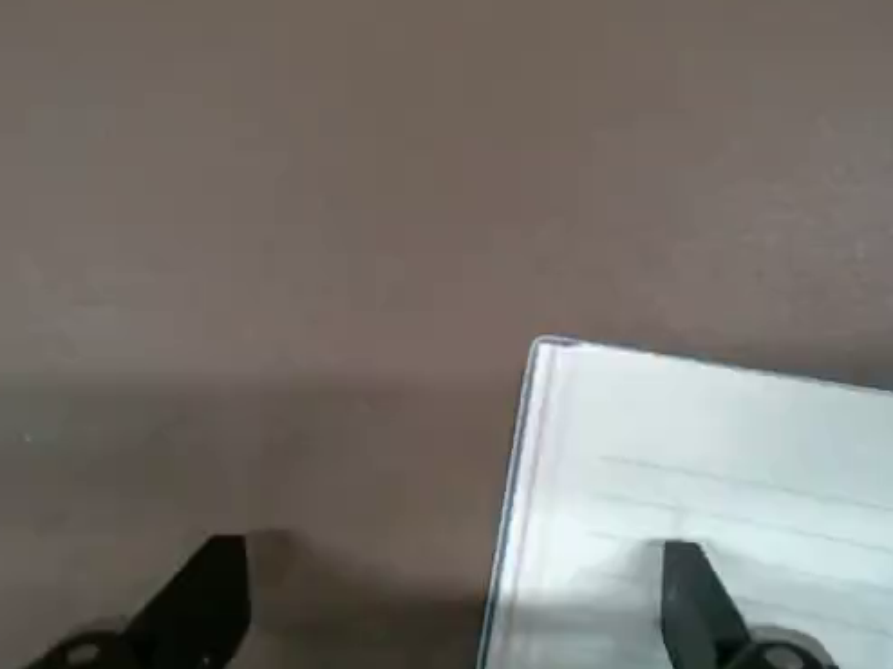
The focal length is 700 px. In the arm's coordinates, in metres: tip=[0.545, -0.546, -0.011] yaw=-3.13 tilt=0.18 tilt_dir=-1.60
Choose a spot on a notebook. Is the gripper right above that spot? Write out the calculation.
Notebook: at (892, 527)
Going straight down, the gripper lands at: (457, 548)
Error right in the picture: about 0.088 m
Error up in the picture: about 0.009 m
Picture right, in the arm's axes = (cos(yaw), sin(yaw)) = (cos(-3.13), sin(-3.13)) = (-1.000, -0.012)
Picture up, in the arm's axes = (-sin(yaw), cos(yaw)) = (0.012, -1.000)
Move = error right * picture right + error up * picture up = 0.088 * (-1.000, -0.012) + 0.009 * (0.012, -1.000) = (-0.088, -0.010) m
Goal = tip + move = (0.545, -0.546) + (-0.088, -0.010) = (0.457, -0.556) m
Length of the move = sqrt((-0.088)^2 + (-0.010)^2) = 0.089 m
Lined up (within 0.02 m)? 0.089 >= 0.02, so no
